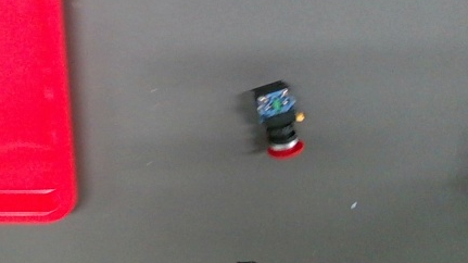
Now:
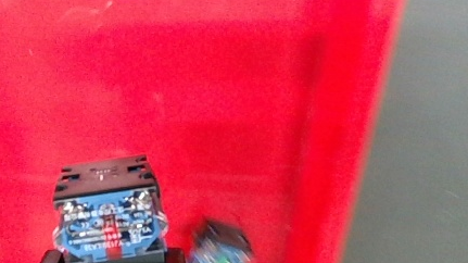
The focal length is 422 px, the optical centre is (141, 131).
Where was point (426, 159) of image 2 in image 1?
[125, 64]
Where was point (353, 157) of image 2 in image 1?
[59, 58]
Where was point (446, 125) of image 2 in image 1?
[131, 40]
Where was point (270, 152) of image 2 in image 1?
[24, 62]
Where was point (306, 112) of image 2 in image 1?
[39, 34]
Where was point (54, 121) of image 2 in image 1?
out of view
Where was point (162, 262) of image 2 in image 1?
on the gripper
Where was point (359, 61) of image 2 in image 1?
out of view
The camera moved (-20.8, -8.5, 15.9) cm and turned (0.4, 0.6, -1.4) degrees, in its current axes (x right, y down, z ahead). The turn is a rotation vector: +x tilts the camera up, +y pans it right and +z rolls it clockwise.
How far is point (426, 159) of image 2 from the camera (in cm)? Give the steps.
Match in image 1: (125, 64)
Lens distortion: small
Without the rotation = (125, 64) rotated by (-0.4, -0.6, 1.4) degrees = (122, 67)
Disparity in x = 122 - 426 = -304 px
Pixels from centre = 122 - 141 = -19 px
Depth = (focal length * move right - pixels from centre * move ahead) / disparity = (422 * (-20.8) - (-19) * 15.9) / (-304) = (-8777.6 - (-302.1)) / (-304) = -8475.5 / (-304) = 27.9 cm
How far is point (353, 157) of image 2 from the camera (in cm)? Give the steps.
Match in image 1: (59, 58)
Lens distortion: small
Without the rotation = (59, 58) rotated by (-0.4, -0.6, 1.4) degrees = (56, 59)
Disparity in x = 56 - 353 = -297 px
Pixels from centre = 56 - 141 = -85 px
Depth = (focal length * move right - pixels from centre * move ahead) / disparity = (422 * (-20.8) - (-85) * 15.9) / (-297) = (-8777.6 - (-1351.5)) / (-297) = -7426.1 / (-297) = 25.0 cm
